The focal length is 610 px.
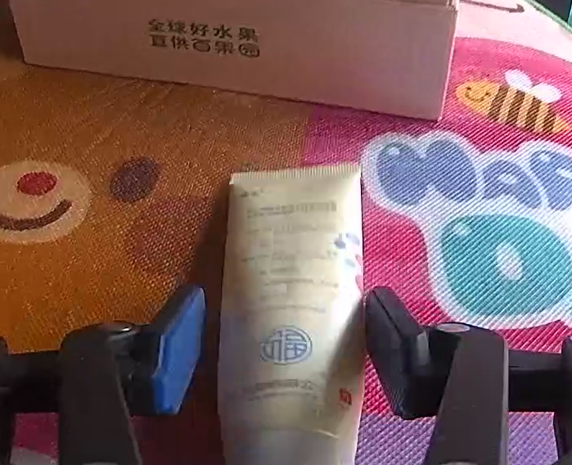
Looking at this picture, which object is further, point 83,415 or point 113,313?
point 113,313

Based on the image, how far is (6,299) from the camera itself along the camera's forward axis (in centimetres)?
18.2

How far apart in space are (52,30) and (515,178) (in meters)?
0.211

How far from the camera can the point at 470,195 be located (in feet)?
0.696

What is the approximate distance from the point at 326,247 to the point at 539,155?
0.405ft

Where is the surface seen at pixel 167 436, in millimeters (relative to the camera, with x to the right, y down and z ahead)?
(-30, 52, 147)

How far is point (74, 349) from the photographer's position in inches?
3.40

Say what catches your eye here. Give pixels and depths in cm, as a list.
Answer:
- pink open box (241, 28): 23.1 cm
- cream tube (293, 296): 14.0 cm

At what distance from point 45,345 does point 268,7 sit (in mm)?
146

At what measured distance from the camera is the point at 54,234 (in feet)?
0.662

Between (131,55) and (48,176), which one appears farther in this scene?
(131,55)

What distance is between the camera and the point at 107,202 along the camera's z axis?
0.212 meters

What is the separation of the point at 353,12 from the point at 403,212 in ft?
0.250

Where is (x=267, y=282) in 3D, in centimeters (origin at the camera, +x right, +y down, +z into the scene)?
(-0.4, 1.2, 14.4)

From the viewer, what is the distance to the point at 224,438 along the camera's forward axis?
0.420ft

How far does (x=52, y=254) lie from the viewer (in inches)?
7.71

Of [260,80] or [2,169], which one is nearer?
[2,169]

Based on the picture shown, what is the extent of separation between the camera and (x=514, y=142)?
0.232 metres
